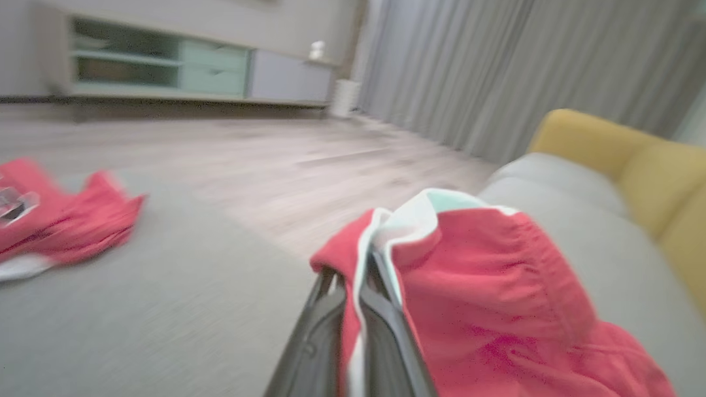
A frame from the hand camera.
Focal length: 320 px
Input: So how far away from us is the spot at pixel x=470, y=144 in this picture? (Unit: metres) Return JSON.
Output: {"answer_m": 3.38}
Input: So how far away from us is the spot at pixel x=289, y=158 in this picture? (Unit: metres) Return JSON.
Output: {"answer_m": 1.87}
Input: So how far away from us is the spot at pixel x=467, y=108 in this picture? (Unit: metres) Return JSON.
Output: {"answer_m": 3.34}
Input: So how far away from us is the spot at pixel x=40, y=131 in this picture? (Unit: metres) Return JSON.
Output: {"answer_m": 1.40}
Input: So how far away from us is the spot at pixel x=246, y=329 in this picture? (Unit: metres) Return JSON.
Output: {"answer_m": 0.28}
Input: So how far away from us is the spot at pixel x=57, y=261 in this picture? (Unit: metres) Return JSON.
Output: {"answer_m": 0.28}
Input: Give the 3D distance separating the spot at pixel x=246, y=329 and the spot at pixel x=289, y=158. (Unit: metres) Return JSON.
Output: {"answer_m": 1.65}
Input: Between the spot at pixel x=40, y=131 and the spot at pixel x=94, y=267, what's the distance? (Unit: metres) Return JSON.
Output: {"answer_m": 1.63}
